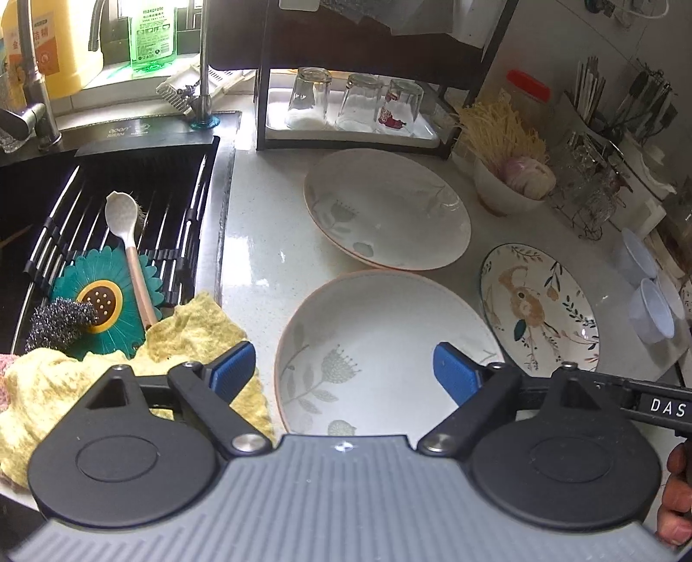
Tell me the distance between the camera and pixel (425,206).
1: 0.19m 2: 1.59m 3: 0.38m 4: 0.78m
3
Is the pale counter located at (260,242) farther from the camera than pixel (225,116), or is it the other way around?
1: the pale counter located at (260,242) 2: pixel (225,116)
2
how far is pixel (606,139) from the pale counter located at (260,242) in real life
1: 1.52m 2: 0.53m 3: 1.07m 4: 0.75m
4
What's the range from the camera to pixel (474,112)?
1: 0.55m 2: 0.25m 3: 0.17m 4: 0.37m
4
Does pixel (121,420) lie farther from the camera than pixel (324,110)?
1: No 2: Yes
1
Of pixel (606,139) and pixel (354,66), which sits deeper in the scene?
1: pixel (354,66) 2: pixel (606,139)
2
